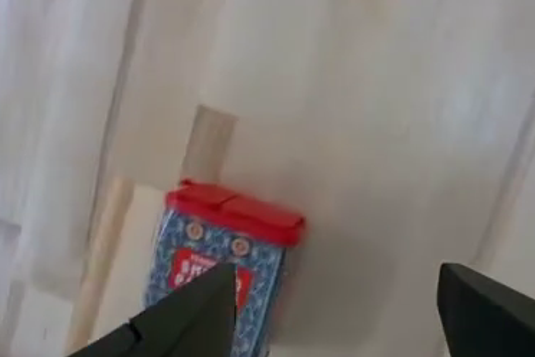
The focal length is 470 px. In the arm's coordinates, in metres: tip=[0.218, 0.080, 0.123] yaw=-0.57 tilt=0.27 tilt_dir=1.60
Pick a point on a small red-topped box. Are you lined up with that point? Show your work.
Small red-topped box: at (203, 238)
Going straight down, the gripper lands at: (360, 204)
Error right in the picture ≈ -0.069 m
Error up in the picture ≈ -0.011 m
Picture right, in the arm's axes = (cos(yaw), sin(yaw)) = (cos(-0.57), sin(-0.57)) = (0.842, -0.540)
Picture up, in the arm's axes = (-sin(yaw), cos(yaw)) = (0.540, 0.842)
Move = error right × picture right + error up × picture up = -0.069 × (0.842, -0.540) + (-0.011) × (0.540, 0.842) = (-0.064, 0.028) m
Goal = tip + move = (0.218, 0.080) + (-0.064, 0.028) = (0.154, 0.108) m
Distance to move = √((-0.064)² + 0.028²) = 0.070 m
Lined up (within 0.02 m)? 0.070 ≥ 0.02, so no
